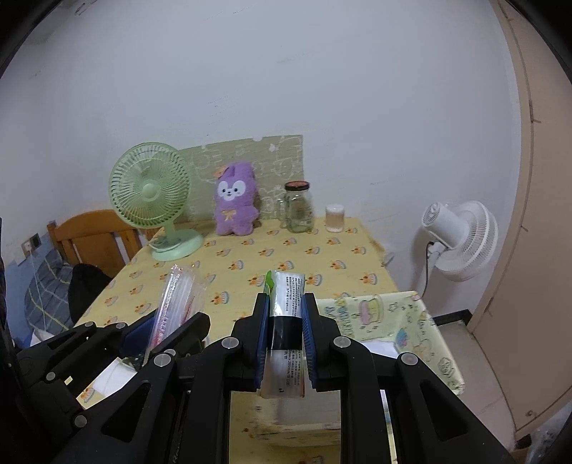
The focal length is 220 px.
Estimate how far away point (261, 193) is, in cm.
70.6
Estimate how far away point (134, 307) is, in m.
0.38
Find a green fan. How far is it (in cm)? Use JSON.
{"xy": [149, 182], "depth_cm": 41.6}
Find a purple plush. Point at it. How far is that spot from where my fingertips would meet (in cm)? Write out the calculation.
Where the fingertips would meet: at (286, 305), depth: about 12.9 cm
Purple plush: at (235, 213), depth: about 62.2 cm
Forward = object depth - fingertip depth = 62.2 - 12.9 = 49.3 cm
Right of the fingertips: about -14.2 cm
Down from the fingertips: about -12.7 cm
Straight-line distance = sqrt(forward^2 + right^2 + down^2) = sqrt(49.3^2 + (-14.2)^2 + (-12.7)^2) = 52.9 cm
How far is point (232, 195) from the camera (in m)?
0.62
